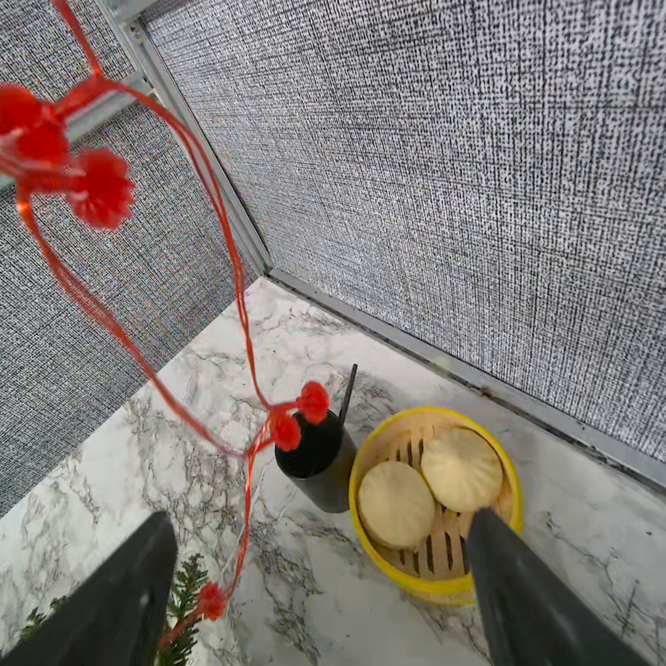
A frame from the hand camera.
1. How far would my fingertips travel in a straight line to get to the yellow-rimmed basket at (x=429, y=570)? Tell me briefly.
roughly 322 mm
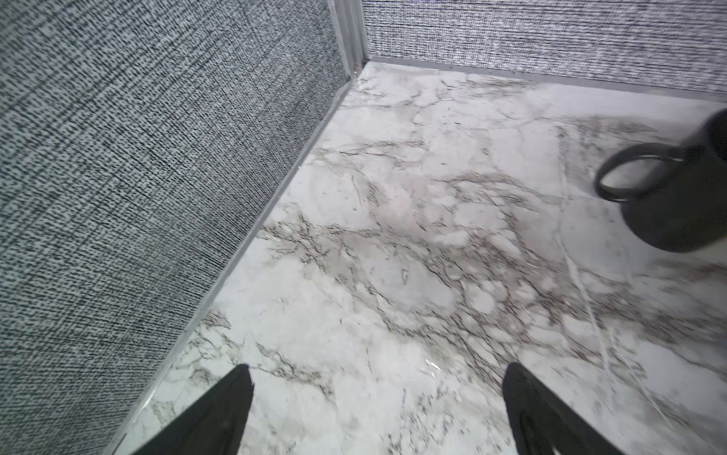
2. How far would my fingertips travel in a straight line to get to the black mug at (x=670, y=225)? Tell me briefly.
roughly 304 mm
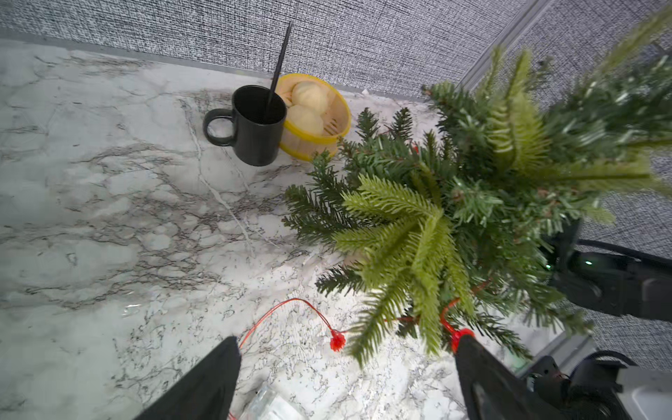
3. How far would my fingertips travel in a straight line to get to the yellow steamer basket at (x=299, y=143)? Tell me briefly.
roughly 387 mm
